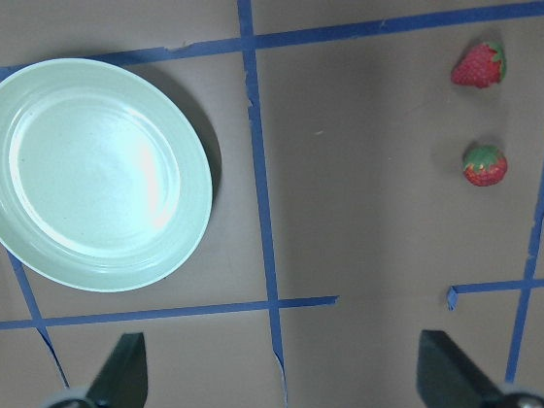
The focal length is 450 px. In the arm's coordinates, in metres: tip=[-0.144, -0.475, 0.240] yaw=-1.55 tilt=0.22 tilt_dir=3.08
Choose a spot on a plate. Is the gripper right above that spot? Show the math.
Plate: at (90, 175)
Spot straight below the gripper: (272, 160)
Error right in the picture ≈ -0.152 m
Error up in the picture ≈ -0.010 m
Picture right, in the arm's axes = (cos(yaw), sin(yaw)) = (cos(-1.55), sin(-1.55)) = (0.021, -1.000)
Picture up, in the arm's axes = (-sin(yaw), cos(yaw)) = (1.000, 0.021)
Move = error right * picture right + error up * picture up = -0.152 * (0.021, -1.000) + (-0.010) * (1.000, 0.021) = (-0.013, 0.152) m
New position = tip + move = (-0.144, -0.475) + (-0.013, 0.152) = (-0.157, -0.323) m
Distance to move = sqrt((-0.013)^2 + 0.152^2) = 0.153 m
Lined up (within 0.02 m)? 0.153 >= 0.02, so no
